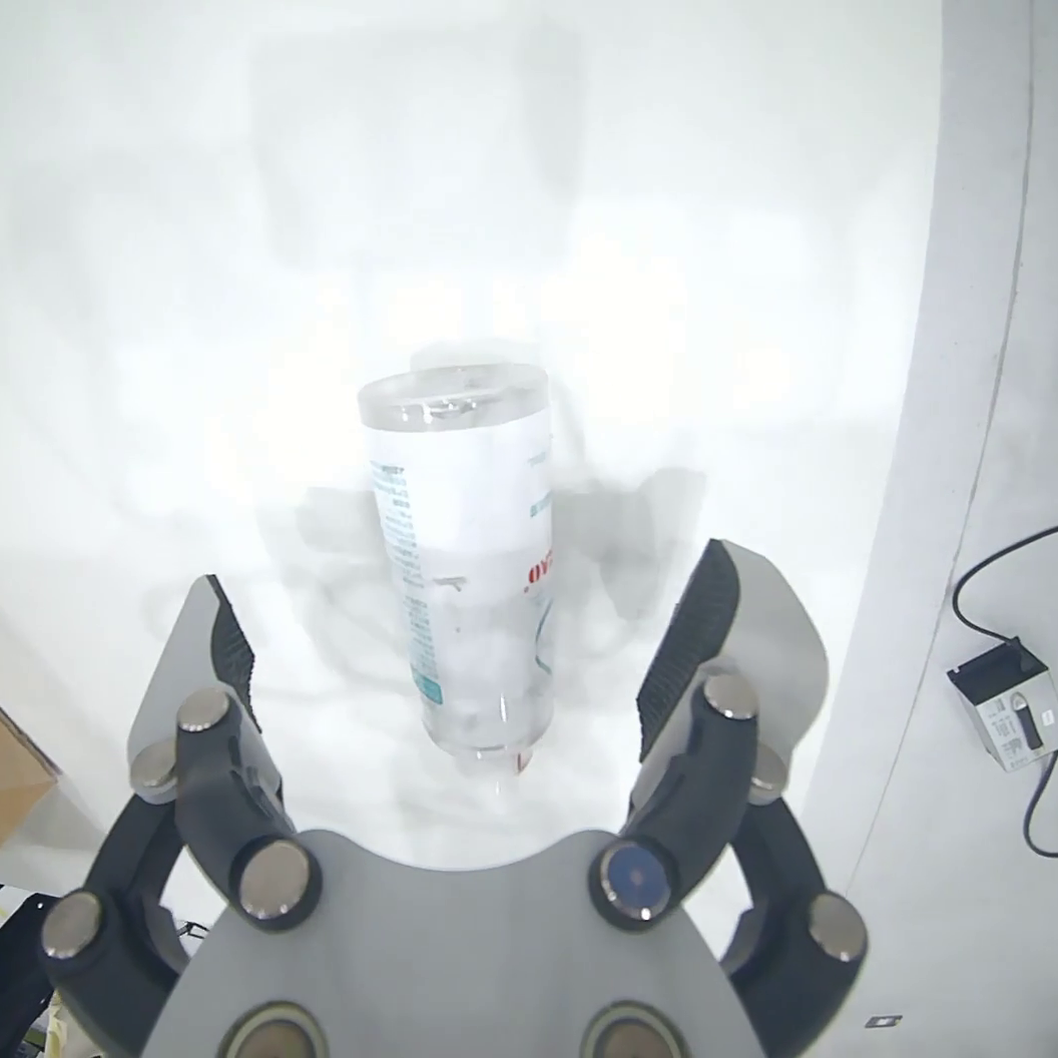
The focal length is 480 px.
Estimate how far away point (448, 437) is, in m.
0.081
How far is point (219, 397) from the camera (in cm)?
12.4
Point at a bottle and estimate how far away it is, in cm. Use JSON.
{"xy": [459, 442], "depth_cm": 8.1}
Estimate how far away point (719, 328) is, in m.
0.101
